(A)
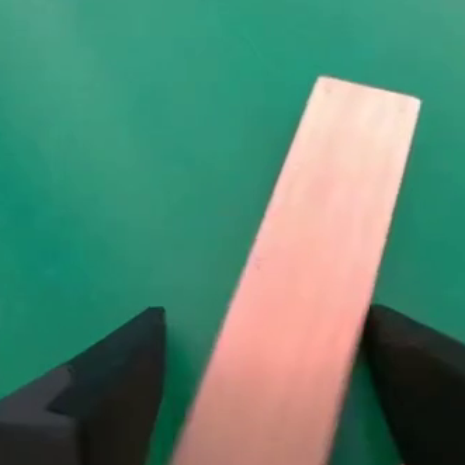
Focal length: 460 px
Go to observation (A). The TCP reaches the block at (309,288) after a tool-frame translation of 1 cm to the right, 2 cm up and 2 cm back.
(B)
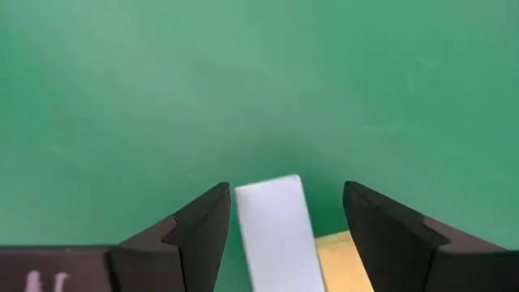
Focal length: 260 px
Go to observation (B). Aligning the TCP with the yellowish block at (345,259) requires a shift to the right.
